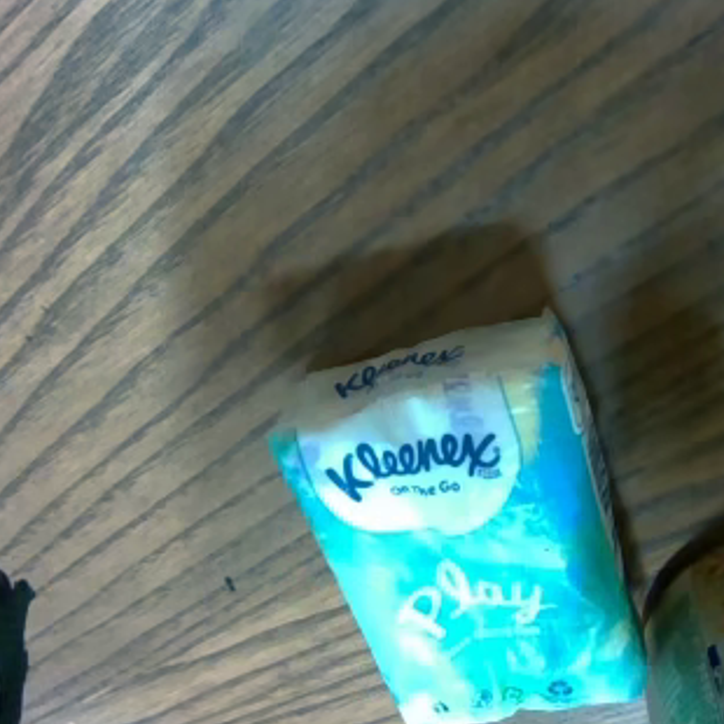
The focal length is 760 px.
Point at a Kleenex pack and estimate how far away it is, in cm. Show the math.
Pixel: (435, 447)
Opposite edges: (337, 575), (607, 498)
Size in pixels = √((607 − 337)² + (575 − 498)²) = 281 px
Real size ≈ 5.0 cm
Depth = focal length × real size / size in pixels = 760 × 5.0 / 281 = 13.5 cm
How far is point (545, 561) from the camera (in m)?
0.131
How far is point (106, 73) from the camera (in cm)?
13.3
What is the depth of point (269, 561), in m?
0.175
